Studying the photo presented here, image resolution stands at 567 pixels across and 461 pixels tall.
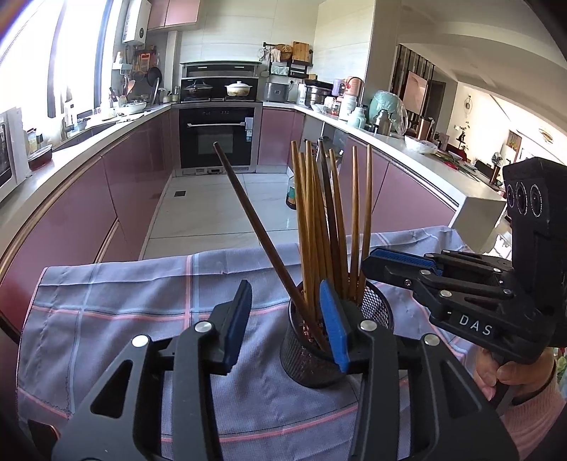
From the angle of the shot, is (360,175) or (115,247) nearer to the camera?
(115,247)

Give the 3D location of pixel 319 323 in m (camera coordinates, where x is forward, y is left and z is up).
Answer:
(0.169, -0.029, -0.079)

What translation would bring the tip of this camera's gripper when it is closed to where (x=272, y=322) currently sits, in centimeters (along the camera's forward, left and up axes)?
(10.8, 1.4, -7.5)

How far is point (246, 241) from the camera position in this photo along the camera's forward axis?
1.461 meters

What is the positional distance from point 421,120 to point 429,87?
3.159 m

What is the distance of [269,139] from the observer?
2143 mm

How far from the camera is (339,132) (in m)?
1.351

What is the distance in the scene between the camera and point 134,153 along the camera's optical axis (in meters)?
0.979

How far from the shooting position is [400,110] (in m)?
1.284

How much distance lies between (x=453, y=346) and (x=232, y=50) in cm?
289.7

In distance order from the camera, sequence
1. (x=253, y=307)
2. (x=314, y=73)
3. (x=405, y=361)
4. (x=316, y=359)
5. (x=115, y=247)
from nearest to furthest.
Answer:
(x=405, y=361) < (x=316, y=359) < (x=253, y=307) < (x=115, y=247) < (x=314, y=73)

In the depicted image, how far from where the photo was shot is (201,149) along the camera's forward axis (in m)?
2.017

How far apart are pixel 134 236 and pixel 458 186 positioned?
61.13 inches

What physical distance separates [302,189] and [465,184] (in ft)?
2.866

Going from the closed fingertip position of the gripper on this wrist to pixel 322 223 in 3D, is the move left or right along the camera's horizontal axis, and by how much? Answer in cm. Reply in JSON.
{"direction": "right", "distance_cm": 3.1}

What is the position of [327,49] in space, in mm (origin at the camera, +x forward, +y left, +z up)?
(1742, -459, 1958)

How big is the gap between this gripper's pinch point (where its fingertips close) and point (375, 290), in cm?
9.9

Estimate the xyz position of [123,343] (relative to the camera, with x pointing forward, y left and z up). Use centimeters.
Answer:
(17.2, 18.5, -13.1)

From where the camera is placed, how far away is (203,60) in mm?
1824

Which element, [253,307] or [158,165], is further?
[158,165]

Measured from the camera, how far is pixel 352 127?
1144 millimetres

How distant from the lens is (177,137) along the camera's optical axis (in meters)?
1.834

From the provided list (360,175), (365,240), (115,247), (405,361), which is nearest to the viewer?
(405,361)

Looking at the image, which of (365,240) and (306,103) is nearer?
(365,240)

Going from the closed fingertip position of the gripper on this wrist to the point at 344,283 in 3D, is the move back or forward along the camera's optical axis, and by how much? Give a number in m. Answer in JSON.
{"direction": "forward", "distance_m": 0.054}

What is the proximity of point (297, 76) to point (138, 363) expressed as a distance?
2.857 meters

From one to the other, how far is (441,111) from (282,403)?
16.211 feet
